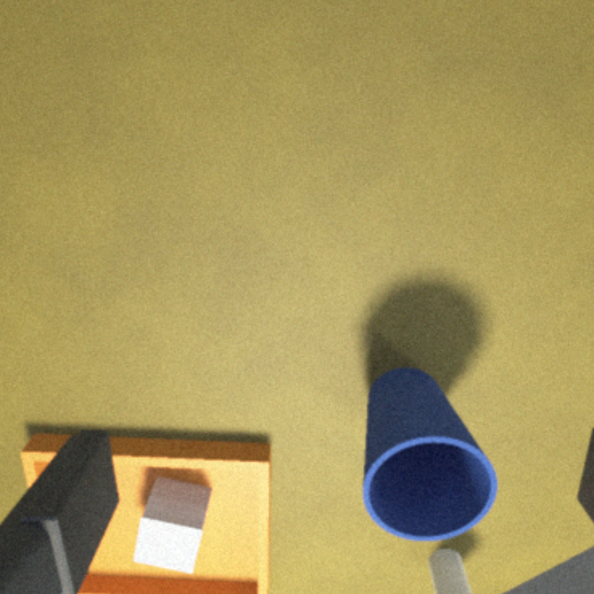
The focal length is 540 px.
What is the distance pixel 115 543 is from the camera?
387 millimetres

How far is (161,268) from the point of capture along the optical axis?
0.312 meters

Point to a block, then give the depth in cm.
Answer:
[173, 525], 32.9 cm

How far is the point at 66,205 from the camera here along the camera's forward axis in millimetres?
300

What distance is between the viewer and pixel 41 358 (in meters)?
0.336

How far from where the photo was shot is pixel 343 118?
280 mm

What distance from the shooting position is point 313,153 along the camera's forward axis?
0.939 feet

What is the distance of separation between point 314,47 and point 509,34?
0.302 feet

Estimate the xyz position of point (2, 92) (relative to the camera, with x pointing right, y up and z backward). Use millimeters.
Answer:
(-149, 103, -280)

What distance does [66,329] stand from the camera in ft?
1.076

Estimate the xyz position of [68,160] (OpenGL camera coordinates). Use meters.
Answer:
(-0.121, 0.072, -0.291)

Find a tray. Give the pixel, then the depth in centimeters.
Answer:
(222, 530), 38.0 centimeters

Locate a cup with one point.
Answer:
[422, 474]

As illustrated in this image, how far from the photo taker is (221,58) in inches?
10.68

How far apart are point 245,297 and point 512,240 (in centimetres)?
15.2
